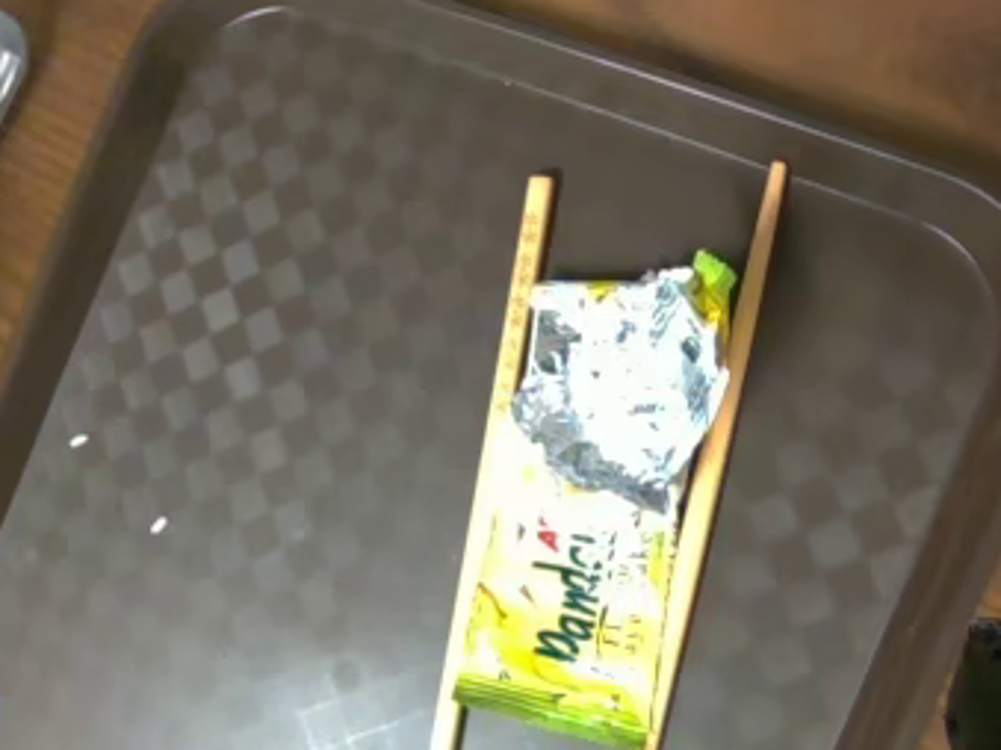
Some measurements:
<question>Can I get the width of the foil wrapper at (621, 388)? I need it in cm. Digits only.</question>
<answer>5.4</answer>
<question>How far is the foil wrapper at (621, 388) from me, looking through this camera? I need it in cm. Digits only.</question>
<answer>26.7</answer>
